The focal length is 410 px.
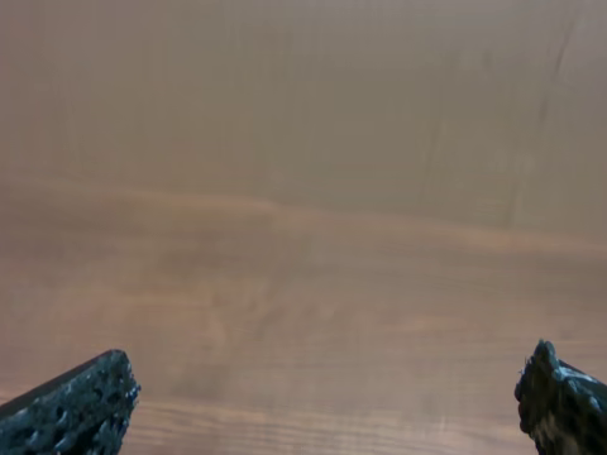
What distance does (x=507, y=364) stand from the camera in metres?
0.36

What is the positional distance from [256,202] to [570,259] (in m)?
0.46

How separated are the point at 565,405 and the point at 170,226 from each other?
0.51 meters

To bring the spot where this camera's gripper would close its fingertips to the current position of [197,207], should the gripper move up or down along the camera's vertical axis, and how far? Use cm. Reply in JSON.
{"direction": "up", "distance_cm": 6.2}

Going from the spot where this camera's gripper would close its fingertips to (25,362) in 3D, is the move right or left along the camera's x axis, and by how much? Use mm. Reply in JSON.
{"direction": "left", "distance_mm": 217}

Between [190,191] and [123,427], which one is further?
[190,191]

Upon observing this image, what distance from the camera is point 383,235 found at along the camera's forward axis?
56.4cm

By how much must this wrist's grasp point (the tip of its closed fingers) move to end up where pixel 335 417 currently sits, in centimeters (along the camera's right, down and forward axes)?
(1.7, 10.5, 20.4)

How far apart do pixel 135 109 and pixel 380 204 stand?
1.250ft

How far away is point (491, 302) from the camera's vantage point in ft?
1.46

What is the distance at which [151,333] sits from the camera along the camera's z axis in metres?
0.36

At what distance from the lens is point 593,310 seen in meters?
0.44

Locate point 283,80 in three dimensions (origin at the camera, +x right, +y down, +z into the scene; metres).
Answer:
(-0.026, -0.202, 0.567)

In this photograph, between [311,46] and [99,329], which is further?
[311,46]

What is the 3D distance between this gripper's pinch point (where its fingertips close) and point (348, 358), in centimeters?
27.2

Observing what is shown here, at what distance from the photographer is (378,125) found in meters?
0.58

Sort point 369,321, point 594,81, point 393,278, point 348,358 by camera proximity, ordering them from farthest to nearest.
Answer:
point 594,81 → point 393,278 → point 369,321 → point 348,358

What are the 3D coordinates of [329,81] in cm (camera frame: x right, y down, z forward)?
(3.6, -20.0, 56.2)

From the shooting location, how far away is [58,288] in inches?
16.15

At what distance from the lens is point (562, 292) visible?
47.1 centimetres

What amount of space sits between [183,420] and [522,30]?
0.58 metres

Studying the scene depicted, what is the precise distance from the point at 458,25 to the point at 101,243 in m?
0.52

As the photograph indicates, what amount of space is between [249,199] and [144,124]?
183mm

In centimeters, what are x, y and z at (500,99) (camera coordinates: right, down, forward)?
(27.5, -18.0, 55.3)

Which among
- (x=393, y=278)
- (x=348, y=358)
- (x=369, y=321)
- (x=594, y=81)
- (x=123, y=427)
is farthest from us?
(x=594, y=81)

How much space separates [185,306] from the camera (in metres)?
0.40

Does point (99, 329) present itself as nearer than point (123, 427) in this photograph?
No
